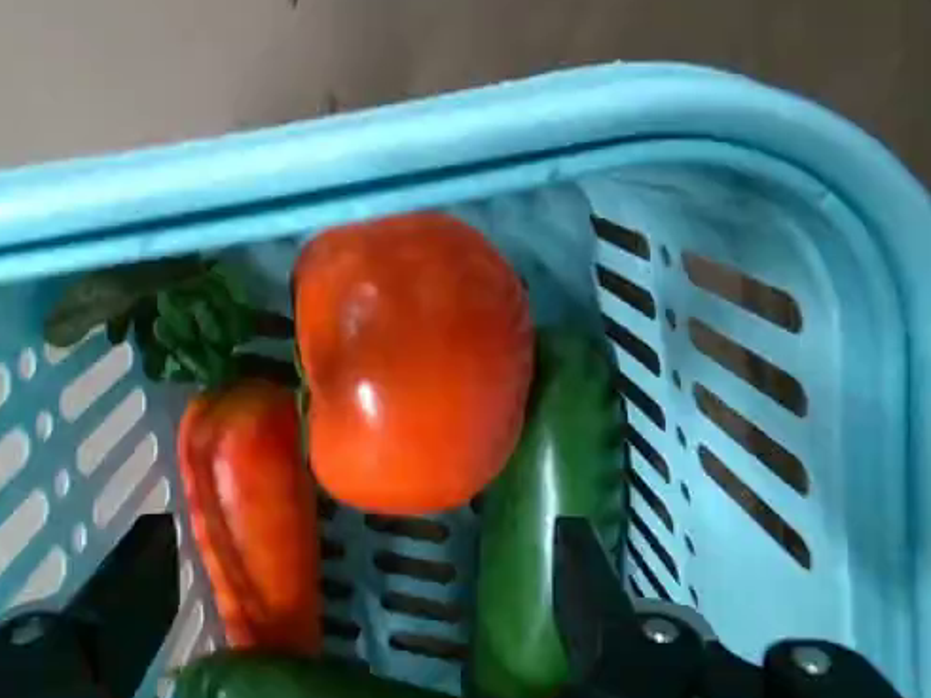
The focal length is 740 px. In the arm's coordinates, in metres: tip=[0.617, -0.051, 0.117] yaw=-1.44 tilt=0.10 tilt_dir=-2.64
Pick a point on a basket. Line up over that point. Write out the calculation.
Basket: pixel (368, 152)
Going straight down, the gripper lands at: (372, 449)
Gap right in the image ≈ 0.003 m
Gap up in the image ≈ 0.080 m
Image right, in the arm's axes = (cos(yaw), sin(yaw)) = (cos(-1.44), sin(-1.44)) = (0.130, -0.991)
Image up, in the arm's axes = (-sin(yaw), cos(yaw)) = (0.991, 0.130)
Move = gap right × image right + gap up × image up = 0.003 × (0.130, -0.991) + 0.080 × (0.991, 0.130) = (0.080, 0.007) m
Goal = tip + move = (0.617, -0.051) + (0.080, 0.007) = (0.697, -0.044) m
Length of the move = √(0.080² + 0.007²) = 0.080 m
Lined up to begin with (within 0.02 m)? 0.080 ≥ 0.02, so no
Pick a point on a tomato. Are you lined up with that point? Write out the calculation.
Tomato: pixel (412, 367)
Going straight down, the gripper lands at: (372, 449)
Gap right in the image ≈ 0.011 m
Gap up in the image ≈ 0.023 m
Image right, in the arm's axes = (cos(yaw), sin(yaw)) = (cos(-1.44), sin(-1.44)) = (0.130, -0.991)
Image up, in the arm's axes = (-sin(yaw), cos(yaw)) = (0.991, 0.130)
Move = gap right × image right + gap up × image up = 0.011 × (0.130, -0.991) + 0.023 × (0.991, 0.130) = (0.024, -0.008) m
Goal = tip + move = (0.617, -0.051) + (0.024, -0.008) = (0.641, -0.059) m
Length of the move = √(0.024² + (-0.008)²) = 0.025 m
Lined up (within 0.02 m)? 0.025 ≥ 0.02, so no
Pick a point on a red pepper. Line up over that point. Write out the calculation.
Red pepper: pixel (251, 507)
Going straight down, the gripper lands at: (372, 449)
Gap right in the image ≈ -0.040 m
Gap up in the image ≈ -0.034 m
Image right, in the arm's axes = (cos(yaw), sin(yaw)) = (cos(-1.44), sin(-1.44)) = (0.130, -0.991)
Image up, in the arm's axes = (-sin(yaw), cos(yaw)) = (0.991, 0.130)
Move = gap right × image right + gap up × image up = -0.040 × (0.130, -0.991) + (-0.034) × (0.991, 0.130) = (-0.039, 0.035) m
Goal = tip + move = (0.617, -0.051) + (-0.039, 0.035) = (0.578, -0.016) m
Length of the move = √((-0.039)² + 0.035²) = 0.052 m
Lined up to begin with (within 0.02 m)? 0.052 ≥ 0.02, so no
